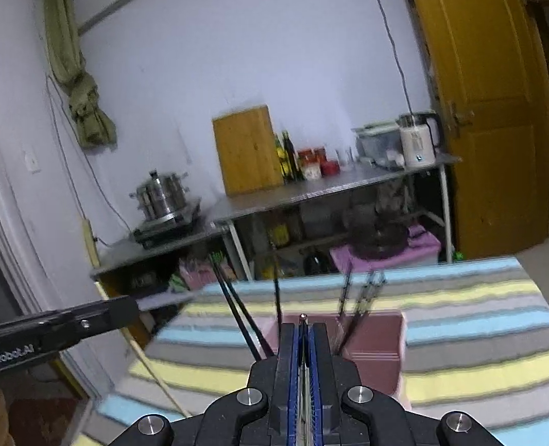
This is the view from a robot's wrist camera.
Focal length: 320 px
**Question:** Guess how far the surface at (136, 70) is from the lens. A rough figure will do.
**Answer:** 5 feet

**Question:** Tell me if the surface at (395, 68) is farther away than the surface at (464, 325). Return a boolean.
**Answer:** True

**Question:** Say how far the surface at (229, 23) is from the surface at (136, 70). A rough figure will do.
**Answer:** 2 feet

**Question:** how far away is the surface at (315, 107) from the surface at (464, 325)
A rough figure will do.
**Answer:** 5 feet

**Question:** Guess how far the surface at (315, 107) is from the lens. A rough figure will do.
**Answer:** 5 feet

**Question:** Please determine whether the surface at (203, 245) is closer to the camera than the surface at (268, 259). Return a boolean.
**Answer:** True

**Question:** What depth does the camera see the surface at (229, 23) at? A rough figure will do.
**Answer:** 5 feet

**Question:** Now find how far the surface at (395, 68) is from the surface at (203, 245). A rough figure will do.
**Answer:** 5 feet

